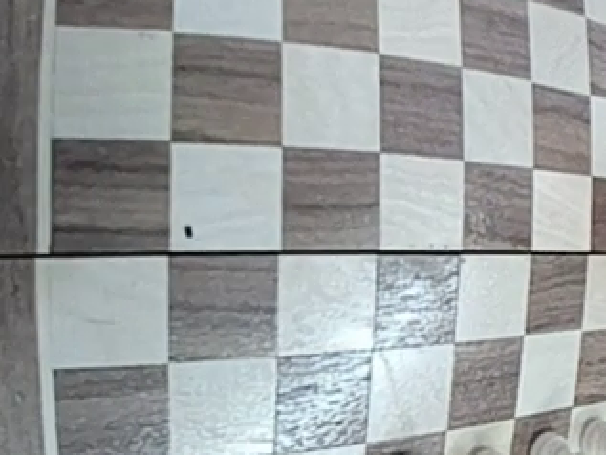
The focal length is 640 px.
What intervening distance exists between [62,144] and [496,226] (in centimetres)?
13.6

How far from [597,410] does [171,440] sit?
0.556 ft

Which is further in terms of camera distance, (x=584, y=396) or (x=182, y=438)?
(x=584, y=396)

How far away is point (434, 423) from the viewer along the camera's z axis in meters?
0.20

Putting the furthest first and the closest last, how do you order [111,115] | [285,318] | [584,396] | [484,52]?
[584,396]
[484,52]
[285,318]
[111,115]

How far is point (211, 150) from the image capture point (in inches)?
6.60

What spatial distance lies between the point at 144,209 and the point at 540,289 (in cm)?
13.7

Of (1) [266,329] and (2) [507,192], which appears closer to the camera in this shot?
(1) [266,329]

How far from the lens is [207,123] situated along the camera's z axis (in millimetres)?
167

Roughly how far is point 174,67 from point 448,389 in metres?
0.13

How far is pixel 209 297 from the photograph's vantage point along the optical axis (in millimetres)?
169

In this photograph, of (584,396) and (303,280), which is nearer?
(303,280)

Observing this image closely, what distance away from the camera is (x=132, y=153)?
159 mm

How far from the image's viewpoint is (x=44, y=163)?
0.15m

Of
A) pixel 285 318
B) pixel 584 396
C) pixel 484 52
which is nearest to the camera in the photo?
pixel 285 318

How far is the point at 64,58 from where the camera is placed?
152 millimetres

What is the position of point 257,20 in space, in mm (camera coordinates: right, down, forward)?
(-12, -57, 172)

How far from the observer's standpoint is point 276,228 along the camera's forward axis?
0.17m

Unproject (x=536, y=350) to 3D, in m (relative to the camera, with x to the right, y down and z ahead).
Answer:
(0.083, 0.042, 0.216)

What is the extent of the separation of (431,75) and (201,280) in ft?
0.31

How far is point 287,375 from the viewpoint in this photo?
0.586 ft

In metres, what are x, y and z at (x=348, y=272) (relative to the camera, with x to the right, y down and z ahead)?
(0.013, 0.013, 0.185)
